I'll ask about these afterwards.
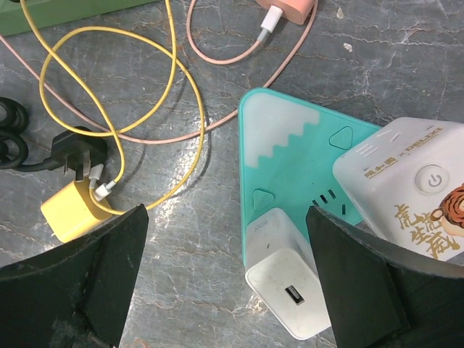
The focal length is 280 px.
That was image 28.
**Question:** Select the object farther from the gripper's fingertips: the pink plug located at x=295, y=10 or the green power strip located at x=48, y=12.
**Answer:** green power strip

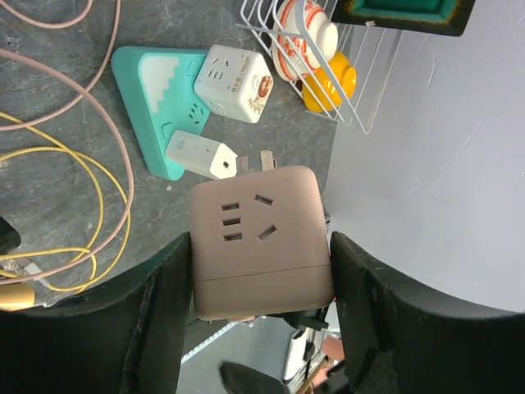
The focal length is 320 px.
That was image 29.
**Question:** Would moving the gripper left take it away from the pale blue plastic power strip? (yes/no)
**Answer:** No

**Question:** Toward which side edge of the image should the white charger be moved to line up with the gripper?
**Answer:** right

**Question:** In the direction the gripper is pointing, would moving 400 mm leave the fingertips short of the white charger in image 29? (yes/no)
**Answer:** No

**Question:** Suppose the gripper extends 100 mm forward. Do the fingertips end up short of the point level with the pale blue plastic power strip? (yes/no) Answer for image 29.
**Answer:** Yes

